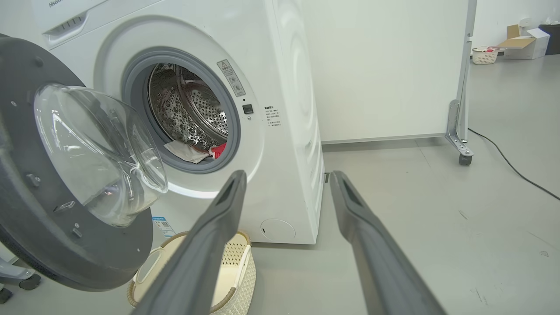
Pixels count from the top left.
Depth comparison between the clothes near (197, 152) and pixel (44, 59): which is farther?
The clothes near (197, 152)

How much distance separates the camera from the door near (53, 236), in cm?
22.3 cm

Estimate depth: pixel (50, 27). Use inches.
16.6 in

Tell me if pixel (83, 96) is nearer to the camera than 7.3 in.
No

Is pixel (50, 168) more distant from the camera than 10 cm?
Yes

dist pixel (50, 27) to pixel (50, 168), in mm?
411 mm

